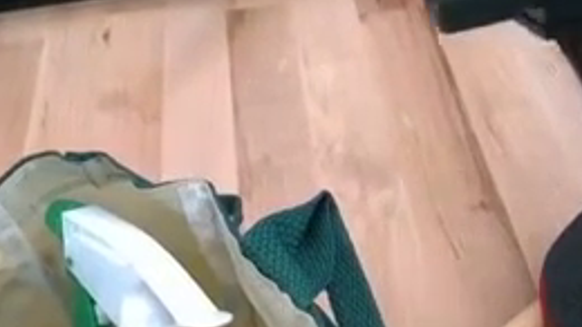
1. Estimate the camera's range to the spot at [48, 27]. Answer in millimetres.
Maybe 560mm.
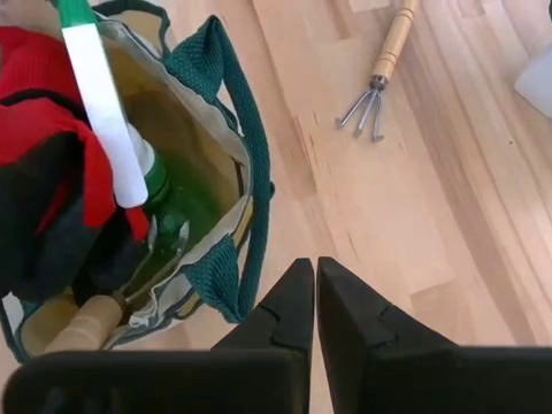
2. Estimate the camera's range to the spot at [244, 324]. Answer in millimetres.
Maybe 66mm.
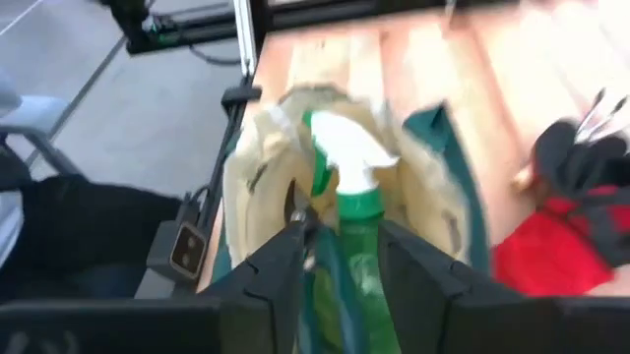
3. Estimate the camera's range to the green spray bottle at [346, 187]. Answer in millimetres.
Maybe 197mm.
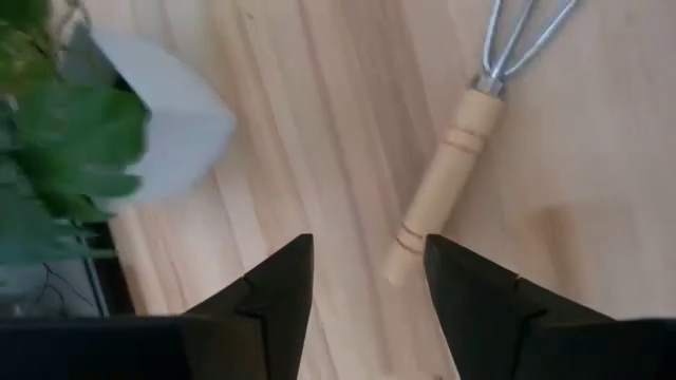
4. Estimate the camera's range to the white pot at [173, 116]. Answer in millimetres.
Maybe 157mm.
